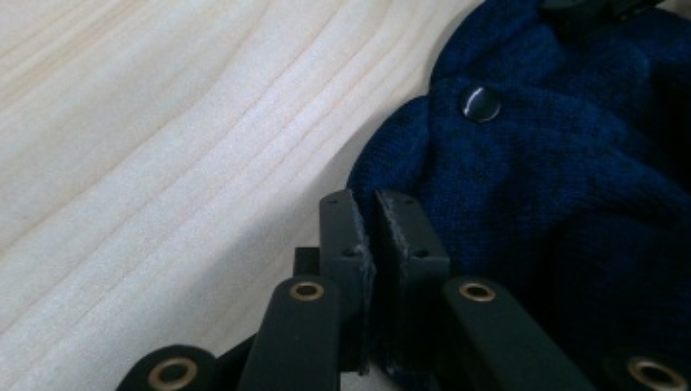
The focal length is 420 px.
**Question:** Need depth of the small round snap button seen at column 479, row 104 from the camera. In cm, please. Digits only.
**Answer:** 11.1

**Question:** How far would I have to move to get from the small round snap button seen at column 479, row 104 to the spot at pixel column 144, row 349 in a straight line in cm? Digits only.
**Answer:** 10.5

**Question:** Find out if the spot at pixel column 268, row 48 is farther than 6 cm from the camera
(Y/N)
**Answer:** Y

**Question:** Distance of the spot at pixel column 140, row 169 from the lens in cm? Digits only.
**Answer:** 11.4

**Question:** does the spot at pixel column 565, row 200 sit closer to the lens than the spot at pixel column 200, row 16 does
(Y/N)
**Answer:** Y

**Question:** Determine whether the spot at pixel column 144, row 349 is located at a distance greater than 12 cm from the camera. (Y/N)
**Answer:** N

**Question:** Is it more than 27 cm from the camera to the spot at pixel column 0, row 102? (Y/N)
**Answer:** N

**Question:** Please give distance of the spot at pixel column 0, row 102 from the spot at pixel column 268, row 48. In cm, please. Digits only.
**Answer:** 7.9

